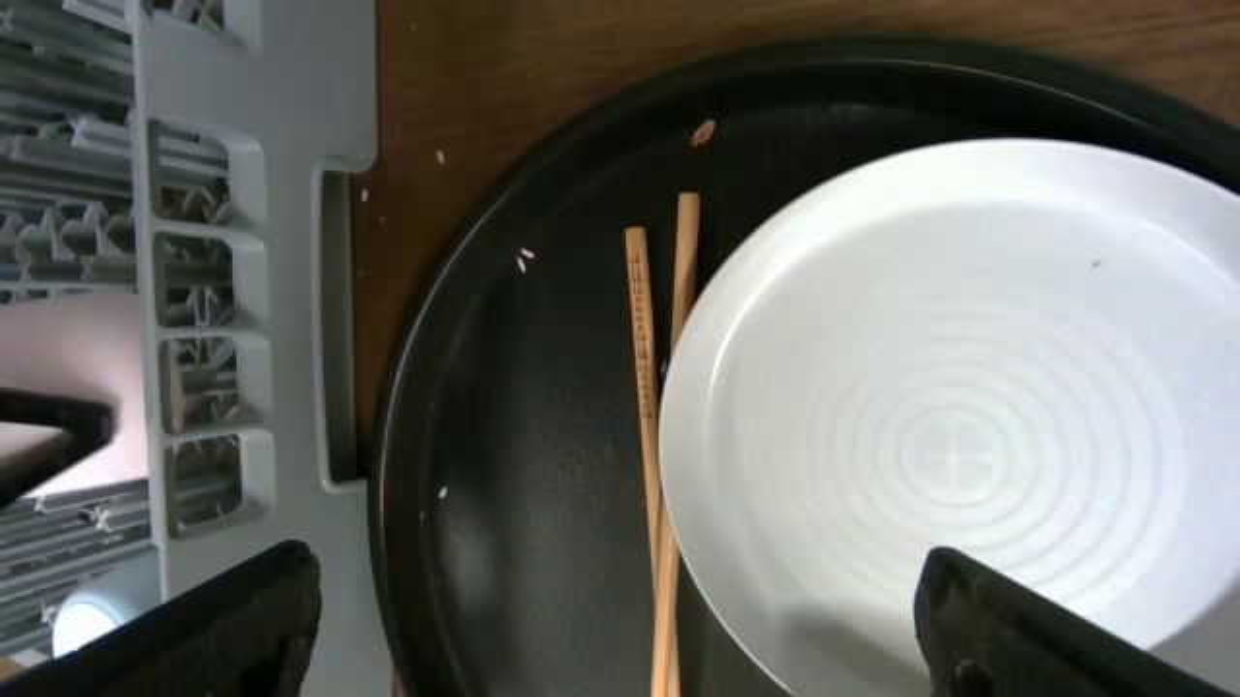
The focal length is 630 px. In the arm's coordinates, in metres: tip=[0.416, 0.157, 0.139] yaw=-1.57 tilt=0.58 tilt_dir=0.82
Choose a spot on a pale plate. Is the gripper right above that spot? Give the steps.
Pale plate: at (954, 376)
Spot straight below the gripper: (790, 432)
Offset right in the image ≈ 0.051 m
Offset up in the image ≈ 0.021 m
Image right, in the arm's axes = (cos(yaw), sin(yaw)) = (cos(-1.57), sin(-1.57)) = (0.001, -1.000)
Image up, in the arm's axes = (-sin(yaw), cos(yaw)) = (1.000, 0.001)
Move = offset right × image right + offset up × image up = 0.051 × (0.001, -1.000) + 0.021 × (1.000, 0.001) = (0.021, -0.051) m
Goal = tip + move = (0.416, 0.157) + (0.021, -0.051) = (0.437, 0.106) m
Length of the move = √(0.021² + (-0.051)²) = 0.055 m
Lined up (within 0.02 m)? 0.055 ≥ 0.02, so no
